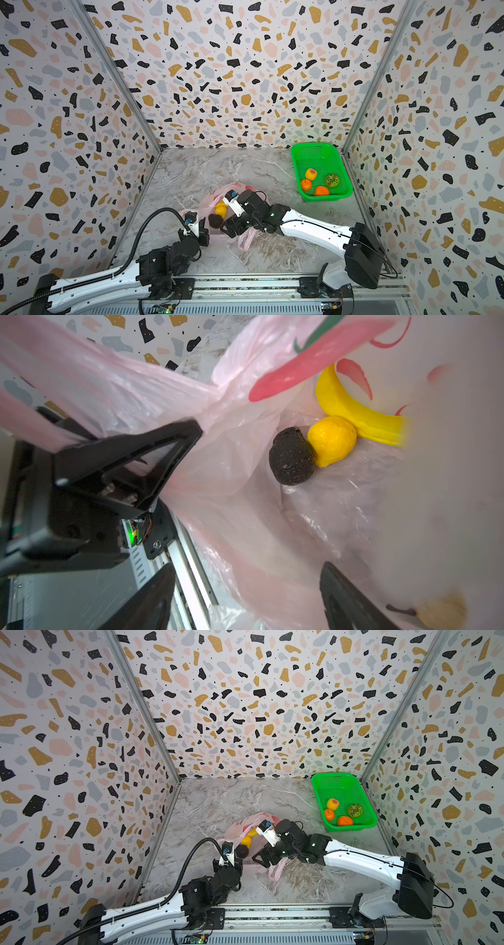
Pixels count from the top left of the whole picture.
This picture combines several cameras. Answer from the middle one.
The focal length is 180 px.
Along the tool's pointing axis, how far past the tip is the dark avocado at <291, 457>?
13.3 cm
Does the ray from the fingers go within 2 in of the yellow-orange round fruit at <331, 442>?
No
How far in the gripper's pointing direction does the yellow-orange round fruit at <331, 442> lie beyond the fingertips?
13.5 cm
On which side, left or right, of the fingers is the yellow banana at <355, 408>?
Right
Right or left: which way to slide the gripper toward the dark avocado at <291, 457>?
Right
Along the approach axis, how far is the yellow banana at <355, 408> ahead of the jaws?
16.6 cm
